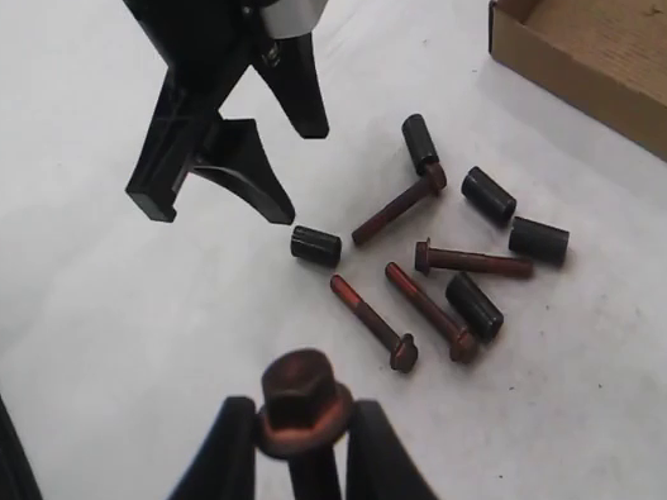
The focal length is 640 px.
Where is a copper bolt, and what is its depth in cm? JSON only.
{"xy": [429, 257], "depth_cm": 38.6}
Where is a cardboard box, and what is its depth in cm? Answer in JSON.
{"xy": [618, 47], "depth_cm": 44.5}
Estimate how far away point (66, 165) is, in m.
0.520
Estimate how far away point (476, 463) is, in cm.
33.8
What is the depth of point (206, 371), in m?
0.400
